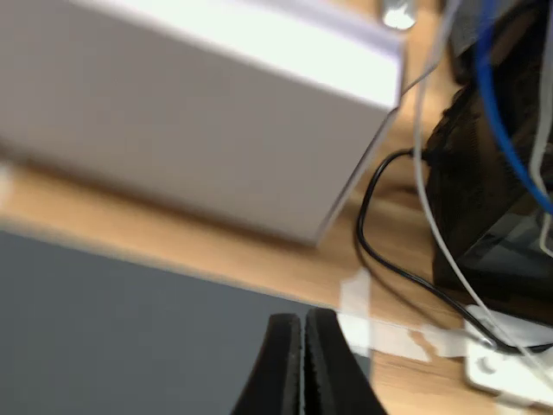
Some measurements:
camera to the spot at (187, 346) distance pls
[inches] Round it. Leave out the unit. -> 18
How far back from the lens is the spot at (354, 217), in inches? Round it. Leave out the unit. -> 22
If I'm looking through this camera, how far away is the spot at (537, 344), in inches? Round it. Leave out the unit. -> 20
